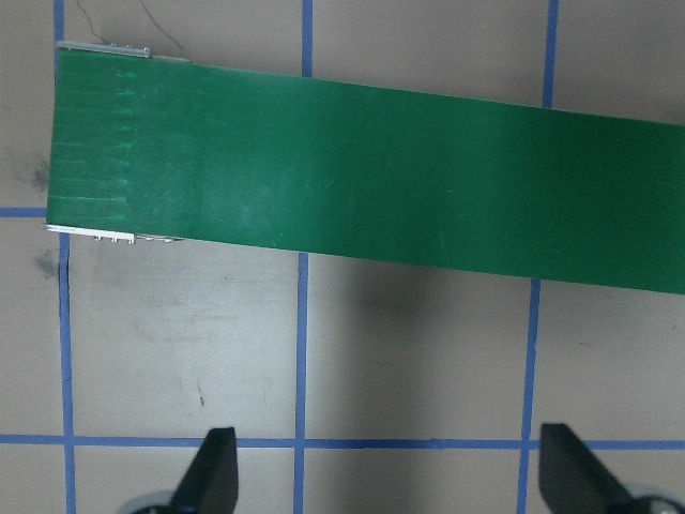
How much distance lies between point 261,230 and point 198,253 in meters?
0.110

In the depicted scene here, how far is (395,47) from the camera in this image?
19.29 inches

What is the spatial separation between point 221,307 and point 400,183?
0.225 meters

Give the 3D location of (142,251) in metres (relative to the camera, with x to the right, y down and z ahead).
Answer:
(-0.207, -0.005, 0.502)

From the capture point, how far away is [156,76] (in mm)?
420

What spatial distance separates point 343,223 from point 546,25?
29.2cm

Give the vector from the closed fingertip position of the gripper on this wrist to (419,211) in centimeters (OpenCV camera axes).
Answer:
(5.1, -9.8, 27.4)

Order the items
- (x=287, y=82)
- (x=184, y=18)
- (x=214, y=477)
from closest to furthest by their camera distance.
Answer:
(x=214, y=477) → (x=287, y=82) → (x=184, y=18)

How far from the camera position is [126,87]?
419 mm

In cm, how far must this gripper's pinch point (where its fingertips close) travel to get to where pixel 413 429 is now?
39.2

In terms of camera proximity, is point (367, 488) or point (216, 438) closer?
point (216, 438)

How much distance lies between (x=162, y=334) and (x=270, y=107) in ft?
0.845

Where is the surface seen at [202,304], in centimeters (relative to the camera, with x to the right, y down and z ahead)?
(-14.8, 5.0, 50.9)

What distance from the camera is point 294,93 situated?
425mm

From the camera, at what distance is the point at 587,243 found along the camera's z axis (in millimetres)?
447

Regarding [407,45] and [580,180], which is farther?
[407,45]

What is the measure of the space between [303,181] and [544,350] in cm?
31.0

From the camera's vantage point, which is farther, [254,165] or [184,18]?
[184,18]

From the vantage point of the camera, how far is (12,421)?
51.5 centimetres

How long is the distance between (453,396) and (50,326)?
42.4cm

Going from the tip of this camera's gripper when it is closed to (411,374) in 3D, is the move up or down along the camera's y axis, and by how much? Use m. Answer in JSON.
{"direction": "down", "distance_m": 0.066}

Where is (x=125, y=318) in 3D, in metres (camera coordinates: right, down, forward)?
(-0.227, 0.064, 0.508)

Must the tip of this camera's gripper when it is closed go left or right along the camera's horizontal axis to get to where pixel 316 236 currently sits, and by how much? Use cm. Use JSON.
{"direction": "left", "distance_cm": 3.9}

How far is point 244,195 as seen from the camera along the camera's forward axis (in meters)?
0.427

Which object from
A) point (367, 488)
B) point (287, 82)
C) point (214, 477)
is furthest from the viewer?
point (367, 488)

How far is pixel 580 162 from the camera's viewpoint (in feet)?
1.448

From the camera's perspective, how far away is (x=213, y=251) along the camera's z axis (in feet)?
1.654
